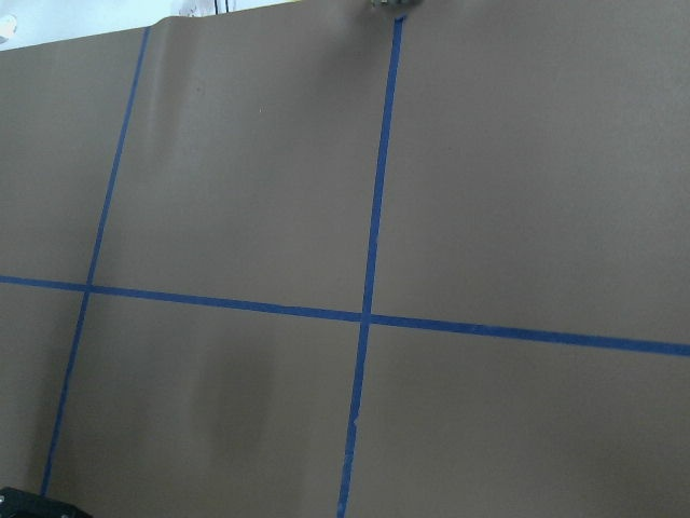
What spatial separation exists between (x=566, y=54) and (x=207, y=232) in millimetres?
442

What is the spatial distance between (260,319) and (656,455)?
0.390m

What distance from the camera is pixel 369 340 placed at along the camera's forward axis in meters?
0.506

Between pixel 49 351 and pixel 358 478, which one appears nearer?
pixel 358 478

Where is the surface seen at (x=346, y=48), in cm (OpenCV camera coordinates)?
(0.2, -25.0, 59.6)

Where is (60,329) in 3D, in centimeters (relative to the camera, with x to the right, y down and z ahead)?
(-38.2, 9.7, 66.7)

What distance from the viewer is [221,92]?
2.145 ft

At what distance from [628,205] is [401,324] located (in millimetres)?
233

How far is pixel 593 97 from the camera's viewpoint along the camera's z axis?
0.476 metres

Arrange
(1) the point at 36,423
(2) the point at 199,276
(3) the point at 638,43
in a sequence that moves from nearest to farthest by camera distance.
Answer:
(3) the point at 638,43 → (2) the point at 199,276 → (1) the point at 36,423

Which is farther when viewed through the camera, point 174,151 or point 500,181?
point 174,151

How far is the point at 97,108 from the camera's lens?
0.737 meters

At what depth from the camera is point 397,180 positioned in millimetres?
533

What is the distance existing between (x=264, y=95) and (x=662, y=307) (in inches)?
19.26

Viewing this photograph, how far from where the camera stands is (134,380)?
603 millimetres

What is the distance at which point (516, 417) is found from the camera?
0.440 metres

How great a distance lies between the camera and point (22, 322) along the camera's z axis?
0.697 metres

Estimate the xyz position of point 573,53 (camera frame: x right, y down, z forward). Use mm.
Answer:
(226, -203, 493)

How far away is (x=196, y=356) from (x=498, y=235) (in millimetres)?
362

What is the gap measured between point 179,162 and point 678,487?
0.627 m

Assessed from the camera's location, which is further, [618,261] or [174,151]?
[174,151]

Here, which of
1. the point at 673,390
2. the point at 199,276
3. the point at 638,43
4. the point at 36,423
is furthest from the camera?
the point at 36,423

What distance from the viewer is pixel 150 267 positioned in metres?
0.633
